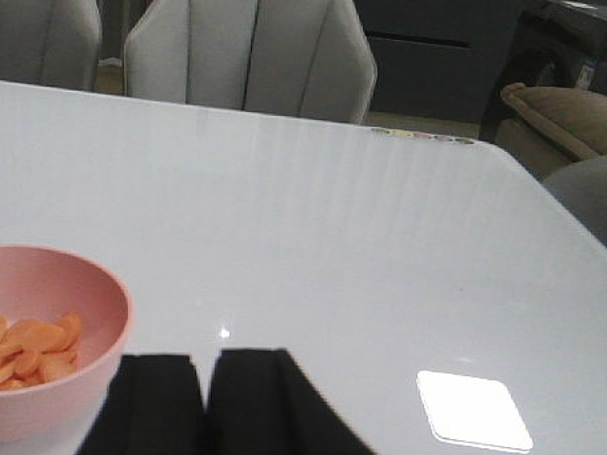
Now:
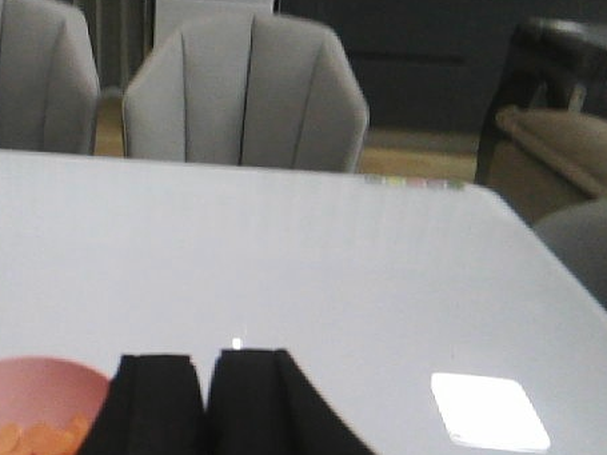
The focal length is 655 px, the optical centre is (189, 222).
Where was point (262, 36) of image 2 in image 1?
out of view
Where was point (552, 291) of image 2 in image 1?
[562, 237]
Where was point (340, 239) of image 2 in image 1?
[346, 178]
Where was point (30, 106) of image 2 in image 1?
[28, 46]
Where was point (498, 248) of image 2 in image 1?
[506, 196]
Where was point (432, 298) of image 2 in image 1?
[439, 235]
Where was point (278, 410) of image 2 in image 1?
on the gripper
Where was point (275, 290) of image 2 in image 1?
[277, 218]
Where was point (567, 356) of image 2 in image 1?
[577, 296]
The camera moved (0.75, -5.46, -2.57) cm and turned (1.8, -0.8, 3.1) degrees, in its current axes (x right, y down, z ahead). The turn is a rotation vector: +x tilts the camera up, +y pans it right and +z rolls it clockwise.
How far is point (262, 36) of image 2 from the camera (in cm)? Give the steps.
Same point in image 1: out of view, so can't triangulate
Depth by eye ≈ 132.6 cm
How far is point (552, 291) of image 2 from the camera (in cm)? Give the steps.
Same point in image 1: (562, 237)
Lens distortion: small
Without the rotation = (562, 237) rotated by (-1.8, 0.8, -3.1) degrees = (575, 237)
Parallax in y = 237 − 291 = -54 px
Pixels from centre = 237 − 222 = 15 px
Depth = (focal length × move down − pixels from centre × move ahead) ÷ parallax = (655 × (-5.46) − 15 × (-2.57)) ÷ (-54) = (-3576.3 − (-38.55)) ÷ (-54) = -3537.75 ÷ (-54) = 65.5 cm
